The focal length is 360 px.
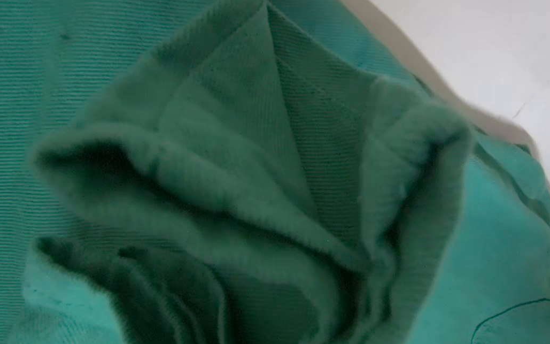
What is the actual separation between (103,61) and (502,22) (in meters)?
0.229

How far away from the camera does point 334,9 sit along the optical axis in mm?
177

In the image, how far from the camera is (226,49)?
15.5cm

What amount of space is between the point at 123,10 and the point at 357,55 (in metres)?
0.105

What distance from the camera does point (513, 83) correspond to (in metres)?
0.231

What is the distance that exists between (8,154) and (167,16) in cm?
8.4

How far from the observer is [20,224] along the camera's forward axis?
17.6 cm

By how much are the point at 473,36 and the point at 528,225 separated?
0.140 metres

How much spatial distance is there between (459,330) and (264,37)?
281 millimetres

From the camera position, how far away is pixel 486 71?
22.3cm

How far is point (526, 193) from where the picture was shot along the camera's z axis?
24.1 centimetres

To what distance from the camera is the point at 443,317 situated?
0.280 meters

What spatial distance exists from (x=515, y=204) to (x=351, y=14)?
0.175 m

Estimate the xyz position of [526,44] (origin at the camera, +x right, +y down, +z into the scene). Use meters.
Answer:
(0.175, -0.084, 0.224)

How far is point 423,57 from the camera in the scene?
210mm

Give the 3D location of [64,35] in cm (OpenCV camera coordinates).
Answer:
(-8.0, -5.0, 15.9)

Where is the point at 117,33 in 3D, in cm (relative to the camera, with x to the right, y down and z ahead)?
(-6.1, -5.2, 15.9)

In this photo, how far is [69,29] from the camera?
15.9 centimetres
